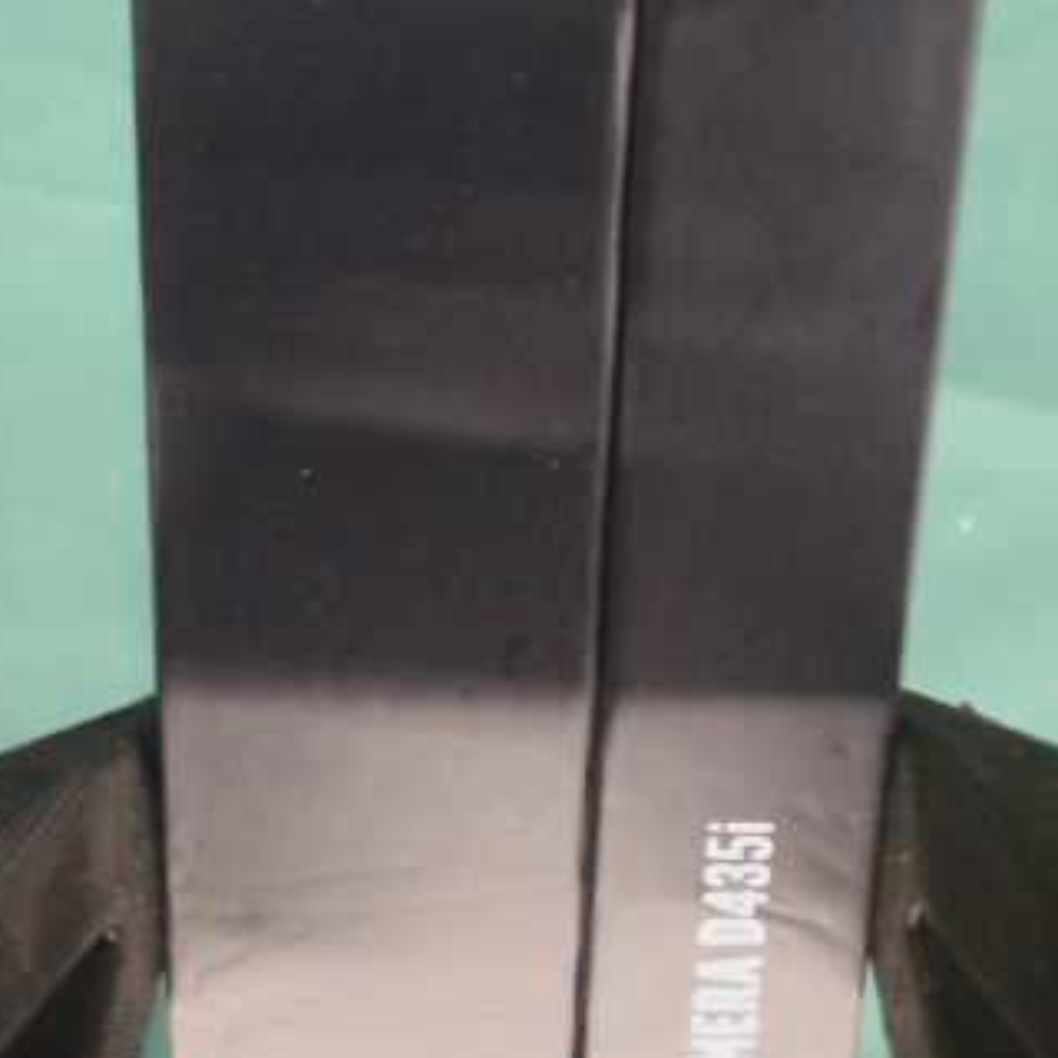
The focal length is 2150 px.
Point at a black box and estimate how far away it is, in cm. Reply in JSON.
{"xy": [808, 14], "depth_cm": 12.0}
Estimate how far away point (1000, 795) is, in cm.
12.3
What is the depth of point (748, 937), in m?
0.146
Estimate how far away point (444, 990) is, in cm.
14.9
